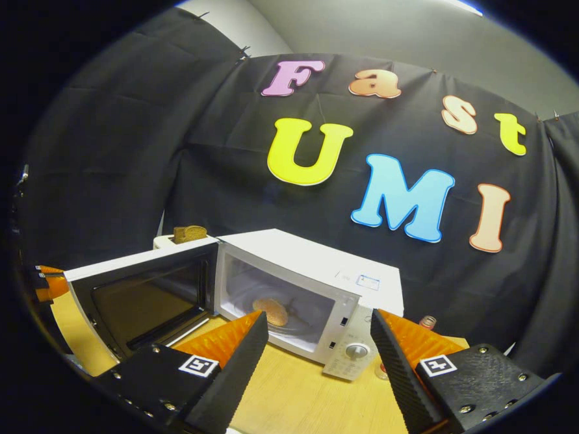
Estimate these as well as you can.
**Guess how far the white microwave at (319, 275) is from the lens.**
363 mm.

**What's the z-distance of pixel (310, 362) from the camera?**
372 mm.

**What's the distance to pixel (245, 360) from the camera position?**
85 mm.

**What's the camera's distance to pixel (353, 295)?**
311 mm.

